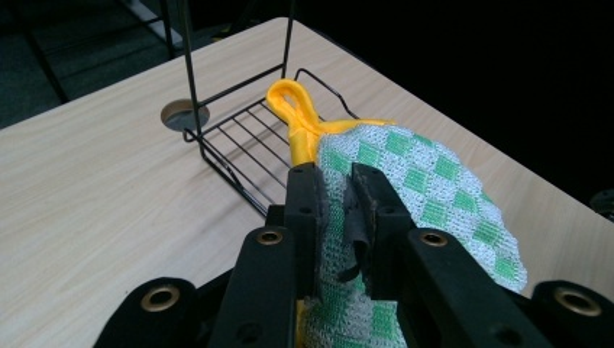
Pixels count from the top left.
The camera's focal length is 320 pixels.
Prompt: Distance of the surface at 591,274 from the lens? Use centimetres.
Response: 30.8 centimeters.

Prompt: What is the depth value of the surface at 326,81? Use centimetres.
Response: 40.6 centimeters.

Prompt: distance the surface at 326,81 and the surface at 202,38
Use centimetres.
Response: 108.8 centimeters.

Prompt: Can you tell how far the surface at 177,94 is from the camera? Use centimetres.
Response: 34.7 centimeters.

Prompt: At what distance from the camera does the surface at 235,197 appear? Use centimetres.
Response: 28.6 centimeters.

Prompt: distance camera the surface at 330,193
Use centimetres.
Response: 10.1 centimeters.

